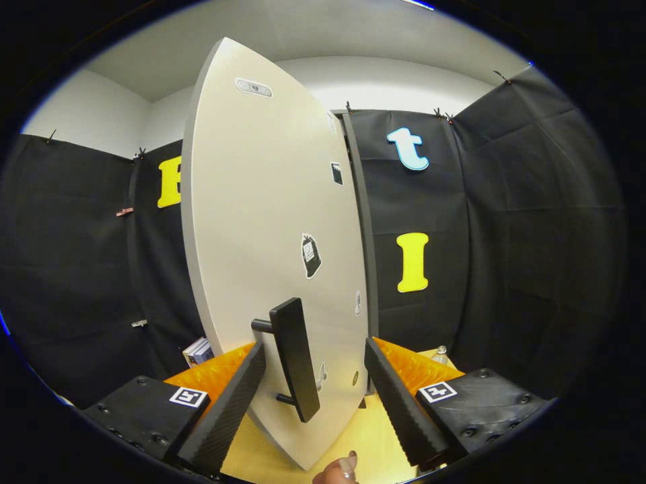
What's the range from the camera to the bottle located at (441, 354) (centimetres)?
Around 52.4 centimetres.

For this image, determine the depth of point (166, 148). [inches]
Around 34.2 inches.

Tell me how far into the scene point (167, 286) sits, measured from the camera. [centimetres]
Around 87.0 centimetres.

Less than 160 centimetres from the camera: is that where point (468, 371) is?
Yes.

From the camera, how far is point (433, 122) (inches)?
Around 37.2 inches.

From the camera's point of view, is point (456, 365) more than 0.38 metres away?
Yes.

